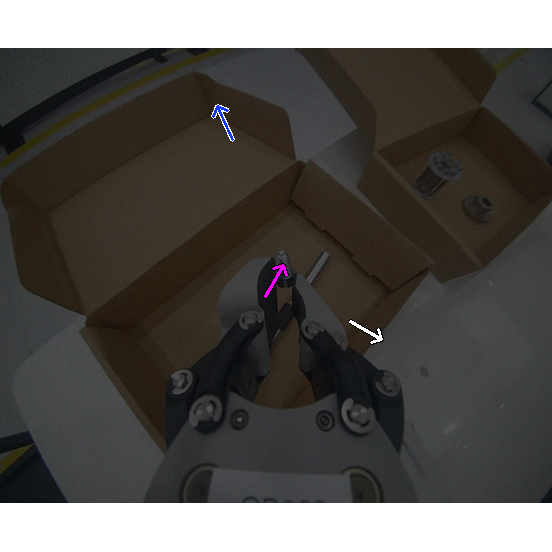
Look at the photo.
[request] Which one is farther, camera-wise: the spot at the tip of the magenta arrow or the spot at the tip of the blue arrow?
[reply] The spot at the tip of the blue arrow
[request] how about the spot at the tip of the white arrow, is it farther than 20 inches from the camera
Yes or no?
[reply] No
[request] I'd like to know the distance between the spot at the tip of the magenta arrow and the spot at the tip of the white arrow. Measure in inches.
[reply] 8.5 inches
